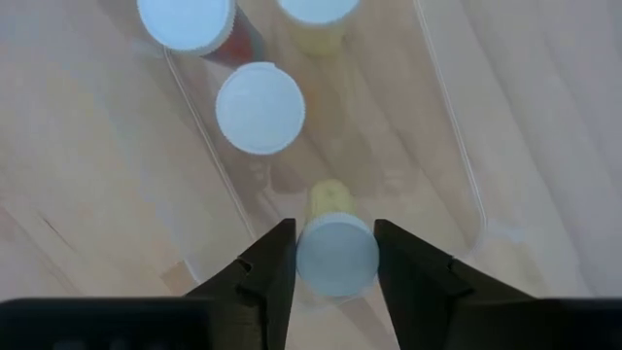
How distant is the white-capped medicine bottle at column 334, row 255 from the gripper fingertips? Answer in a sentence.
The white-capped medicine bottle at column 334, row 255 lies roughly 1.3 cm from the fingertips.
